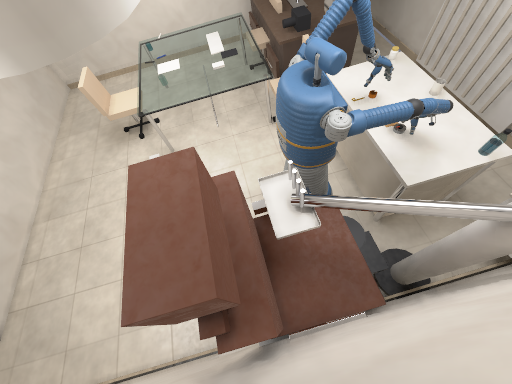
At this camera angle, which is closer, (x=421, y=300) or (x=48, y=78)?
(x=421, y=300)

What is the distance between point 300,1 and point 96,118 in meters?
3.542

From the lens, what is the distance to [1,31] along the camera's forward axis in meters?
0.326

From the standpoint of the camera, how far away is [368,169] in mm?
2121

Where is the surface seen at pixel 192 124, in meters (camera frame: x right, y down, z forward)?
(-0.929, -0.987, 3.299)

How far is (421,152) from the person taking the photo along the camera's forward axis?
1.690 metres

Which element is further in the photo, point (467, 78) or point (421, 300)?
point (467, 78)

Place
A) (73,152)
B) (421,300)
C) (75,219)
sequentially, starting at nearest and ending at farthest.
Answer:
1. (421,300)
2. (75,219)
3. (73,152)

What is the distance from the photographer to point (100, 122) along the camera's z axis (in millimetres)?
3616

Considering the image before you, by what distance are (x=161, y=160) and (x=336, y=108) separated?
918mm

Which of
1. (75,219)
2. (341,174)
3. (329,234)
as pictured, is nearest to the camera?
(329,234)

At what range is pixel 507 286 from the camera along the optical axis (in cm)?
71.1

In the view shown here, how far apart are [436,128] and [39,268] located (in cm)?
411.7

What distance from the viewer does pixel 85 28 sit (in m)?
0.374

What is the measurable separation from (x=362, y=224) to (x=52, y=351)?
3.150 metres

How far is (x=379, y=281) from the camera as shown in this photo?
6.368 feet

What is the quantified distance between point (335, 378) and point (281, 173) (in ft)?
3.582

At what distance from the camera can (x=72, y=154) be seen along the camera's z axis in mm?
3337

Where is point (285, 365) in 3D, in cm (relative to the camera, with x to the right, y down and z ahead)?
(6.8, 40.1, 52.1)

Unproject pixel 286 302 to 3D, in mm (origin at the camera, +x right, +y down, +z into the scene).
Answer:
(177, 641, 1308)

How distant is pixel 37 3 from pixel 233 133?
2824mm

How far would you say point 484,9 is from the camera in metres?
2.234

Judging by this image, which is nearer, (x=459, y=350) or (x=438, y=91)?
(x=459, y=350)
